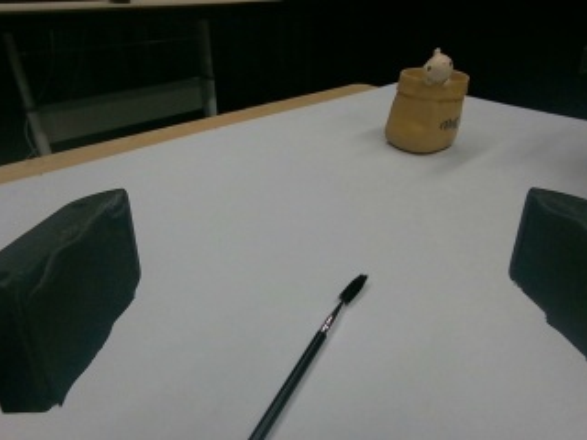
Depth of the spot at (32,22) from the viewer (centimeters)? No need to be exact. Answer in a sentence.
I'd estimate 92 centimetres.
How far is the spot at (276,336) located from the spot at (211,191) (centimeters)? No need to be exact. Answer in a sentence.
I get 18 centimetres.
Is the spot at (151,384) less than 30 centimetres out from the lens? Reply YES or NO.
YES.
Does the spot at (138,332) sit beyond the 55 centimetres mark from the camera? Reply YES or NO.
NO.
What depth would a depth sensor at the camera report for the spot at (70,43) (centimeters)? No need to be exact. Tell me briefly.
Approximately 167 centimetres.
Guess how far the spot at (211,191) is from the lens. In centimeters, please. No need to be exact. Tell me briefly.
Looks like 36 centimetres.
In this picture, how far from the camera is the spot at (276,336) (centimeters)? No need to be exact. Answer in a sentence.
The depth is 22 centimetres.
